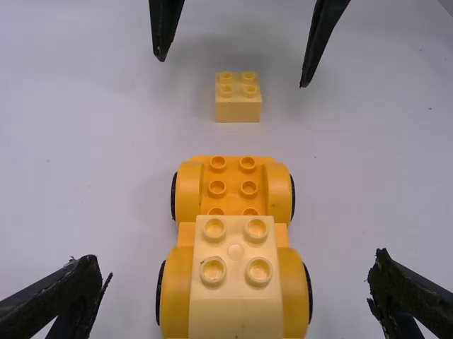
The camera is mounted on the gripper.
- Work out how much the end effector should move sideways and vertically to point at the pale yellow block at (236, 311).
- right 0.001 meters / down 0.012 meters
- camera to the pale yellow block at (236, 311) distance pls
- about 0.094 meters
